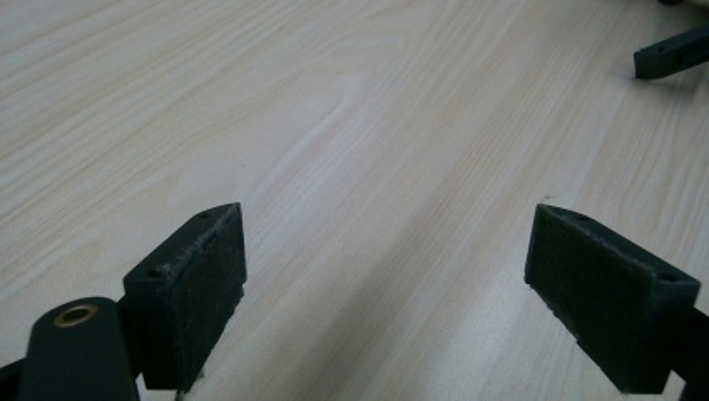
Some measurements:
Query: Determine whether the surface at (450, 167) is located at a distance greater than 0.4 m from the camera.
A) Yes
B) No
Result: B) No
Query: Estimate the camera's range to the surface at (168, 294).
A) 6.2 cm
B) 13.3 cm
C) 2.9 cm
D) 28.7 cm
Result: A) 6.2 cm
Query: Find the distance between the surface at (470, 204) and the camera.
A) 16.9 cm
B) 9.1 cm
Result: A) 16.9 cm
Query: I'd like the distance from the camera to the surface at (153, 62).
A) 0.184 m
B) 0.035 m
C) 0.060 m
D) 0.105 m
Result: A) 0.184 m
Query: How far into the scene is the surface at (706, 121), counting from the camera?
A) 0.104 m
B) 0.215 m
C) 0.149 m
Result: B) 0.215 m
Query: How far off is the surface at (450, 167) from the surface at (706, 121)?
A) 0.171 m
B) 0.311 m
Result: A) 0.171 m
